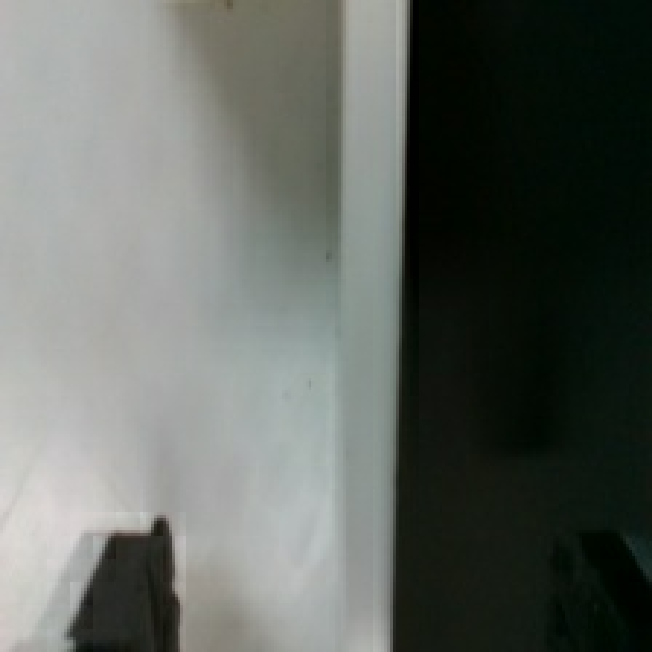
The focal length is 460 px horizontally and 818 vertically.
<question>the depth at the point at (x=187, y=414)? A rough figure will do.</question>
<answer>9 cm</answer>
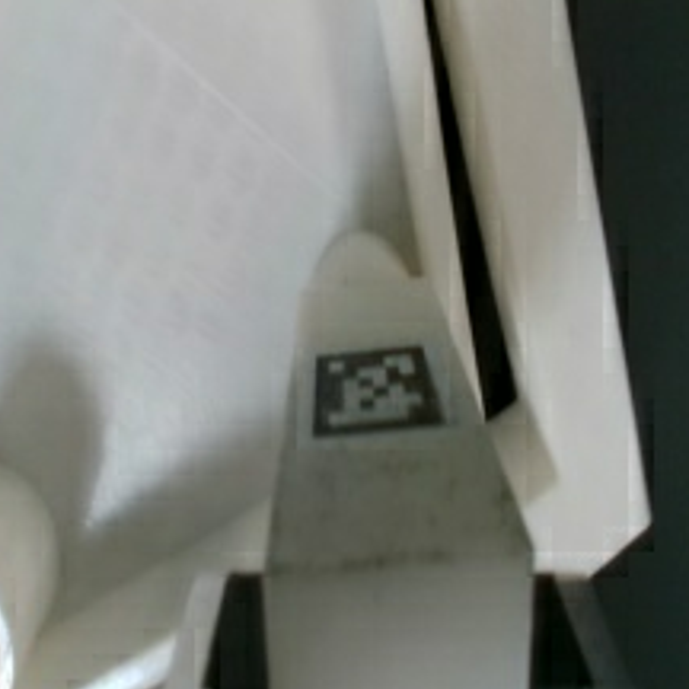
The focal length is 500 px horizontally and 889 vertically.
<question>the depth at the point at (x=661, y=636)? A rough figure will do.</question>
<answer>17 cm</answer>
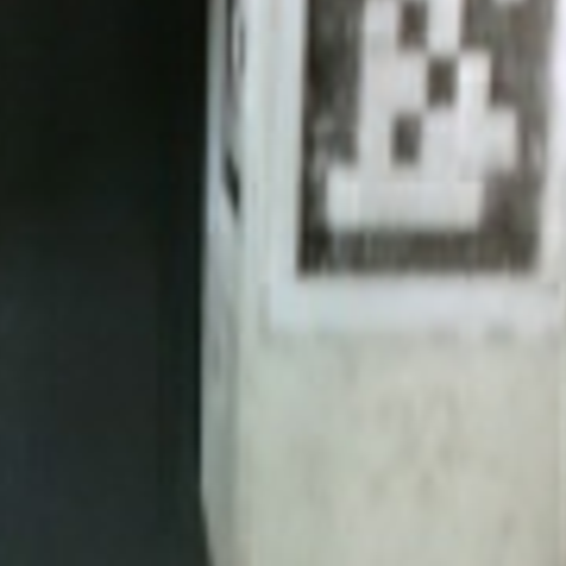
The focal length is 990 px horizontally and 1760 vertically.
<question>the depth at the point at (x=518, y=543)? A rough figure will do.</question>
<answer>9 cm</answer>
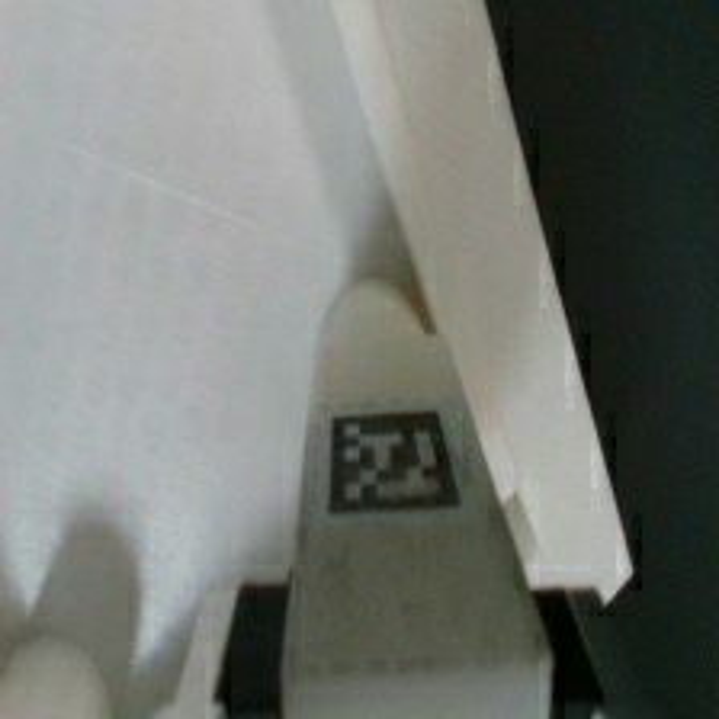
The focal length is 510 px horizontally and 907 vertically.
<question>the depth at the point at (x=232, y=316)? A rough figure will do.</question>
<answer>14 cm</answer>
